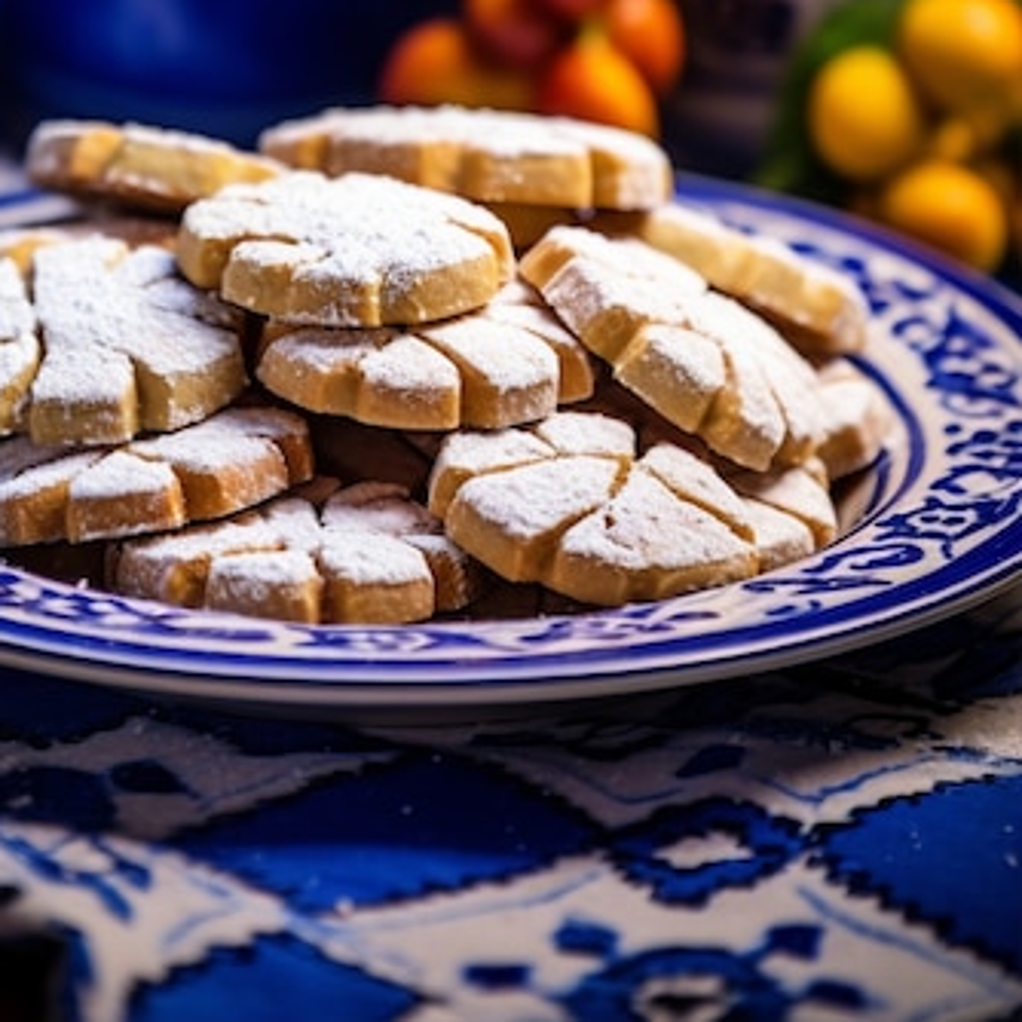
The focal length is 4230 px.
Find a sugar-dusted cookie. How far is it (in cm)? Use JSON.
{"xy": [481, 154], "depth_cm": 81.7}
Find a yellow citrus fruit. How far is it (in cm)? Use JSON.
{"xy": [864, 114], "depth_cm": 94.8}
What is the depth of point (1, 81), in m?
1.073
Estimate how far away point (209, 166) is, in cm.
82.2
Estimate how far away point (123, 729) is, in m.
0.758
